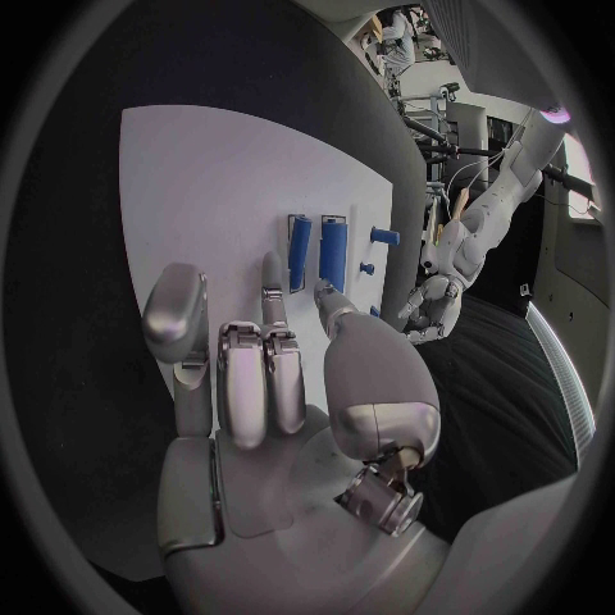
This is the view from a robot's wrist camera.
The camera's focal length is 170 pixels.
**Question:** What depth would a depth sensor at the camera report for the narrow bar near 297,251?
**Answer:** approximately 13.9 centimeters

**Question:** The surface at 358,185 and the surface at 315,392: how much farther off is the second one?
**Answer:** approximately 4.6 centimeters

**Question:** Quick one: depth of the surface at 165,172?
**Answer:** approximately 7.3 centimeters

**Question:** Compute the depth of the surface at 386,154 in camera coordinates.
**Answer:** approximately 25.6 centimeters

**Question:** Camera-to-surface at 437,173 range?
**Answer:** approximately 93.3 centimeters

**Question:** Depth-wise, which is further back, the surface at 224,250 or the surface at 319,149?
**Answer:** the surface at 319,149

